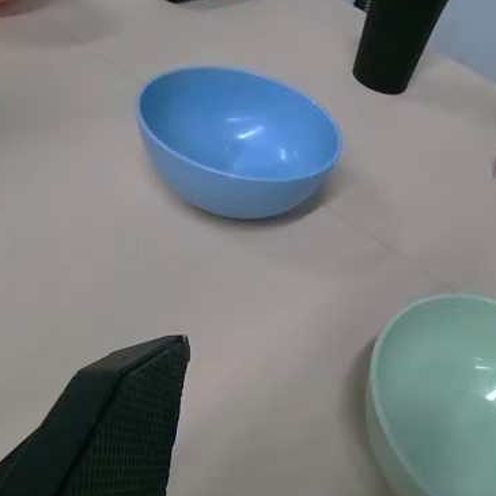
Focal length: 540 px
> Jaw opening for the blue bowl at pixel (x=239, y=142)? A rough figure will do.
12 centimeters
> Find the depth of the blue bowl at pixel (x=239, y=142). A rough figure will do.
39 centimeters
